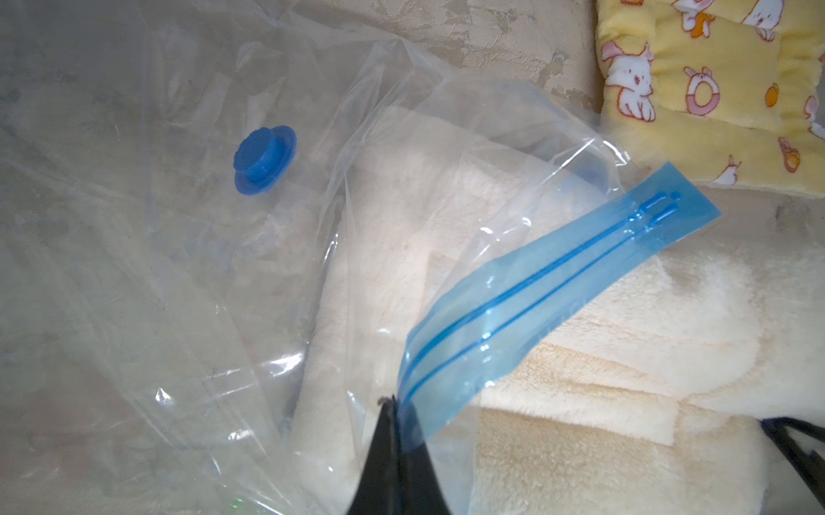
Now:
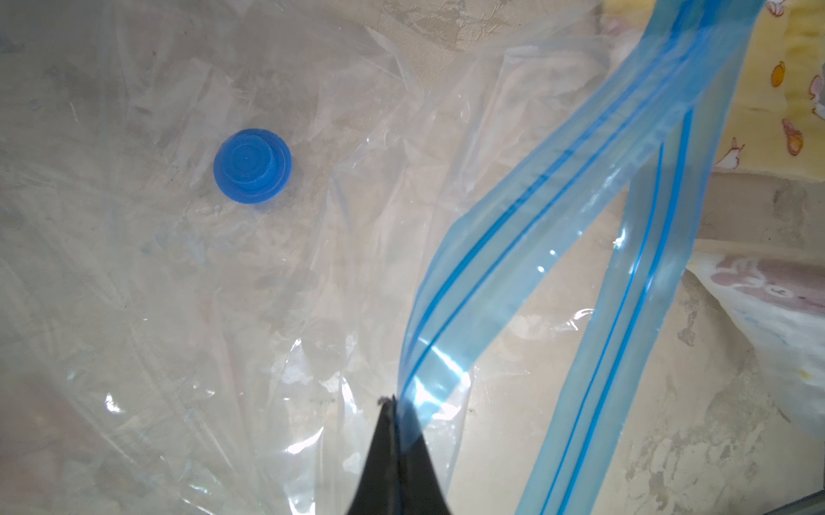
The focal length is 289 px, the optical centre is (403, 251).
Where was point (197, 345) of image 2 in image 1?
[218, 346]
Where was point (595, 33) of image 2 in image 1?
[592, 58]
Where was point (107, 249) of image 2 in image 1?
[141, 255]
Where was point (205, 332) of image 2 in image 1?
[226, 334]
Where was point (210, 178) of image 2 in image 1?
[233, 188]
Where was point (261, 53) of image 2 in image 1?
[283, 80]
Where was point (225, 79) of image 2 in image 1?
[250, 103]
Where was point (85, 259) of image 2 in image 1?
[122, 265]
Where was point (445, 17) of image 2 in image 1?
[451, 45]
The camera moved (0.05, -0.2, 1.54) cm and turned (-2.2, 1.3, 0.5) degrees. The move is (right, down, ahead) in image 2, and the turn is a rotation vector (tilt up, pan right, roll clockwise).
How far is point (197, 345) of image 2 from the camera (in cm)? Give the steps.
Same point in image 1: (218, 346)
Lens distortion: small
With the camera's turn undone = (218, 346) rotated by (2.2, -1.3, -0.5) degrees = (212, 337)
Shift in x = 212 - 197 = 15 px
Pixels from centre = 212 - 403 = -191 px
Depth = (focal length · move right - pixels from centre · move ahead) / shift = (289 · 0.05 - (-191) · 1.54) / 15 = (14.45 - (-294.14)) / 15 = 308.59 / 15 = 20.6 cm
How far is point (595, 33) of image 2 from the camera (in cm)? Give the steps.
Same point in image 1: (592, 58)
Lens distortion: small, but non-square pixels can throw off triangulation
Depth ≈ 29.6 cm
